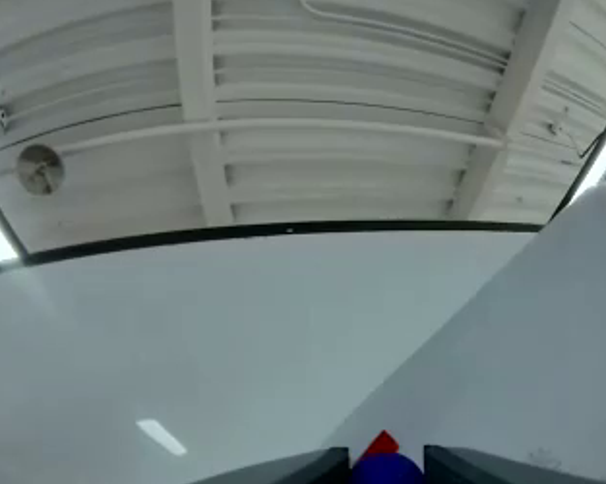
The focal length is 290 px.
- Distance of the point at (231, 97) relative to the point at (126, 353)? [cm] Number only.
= 132.9
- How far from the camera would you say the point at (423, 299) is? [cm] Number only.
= 24.7
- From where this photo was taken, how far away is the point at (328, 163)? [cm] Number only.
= 156.3
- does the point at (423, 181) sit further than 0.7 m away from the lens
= Yes.
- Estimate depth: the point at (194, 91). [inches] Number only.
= 43.5
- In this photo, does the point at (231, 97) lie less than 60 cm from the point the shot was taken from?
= No.
